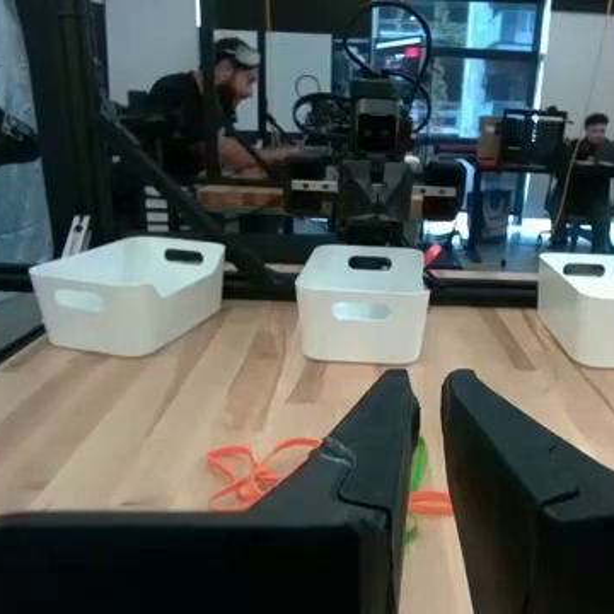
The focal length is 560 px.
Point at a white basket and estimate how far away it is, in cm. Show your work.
Pixel: (125, 297)
Edge pixels: (44, 324), (223, 270)
Apparent size = sqrt((223 - 44)^2 + (324 - 270)^2) = 187 px
True size ≈ 19.8 cm
Distance = focal length * true size / apparent size = 560 * 19.8 / 187 = 59.3 cm
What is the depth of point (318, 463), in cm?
6.9
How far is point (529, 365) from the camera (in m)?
0.594
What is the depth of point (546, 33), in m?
3.755
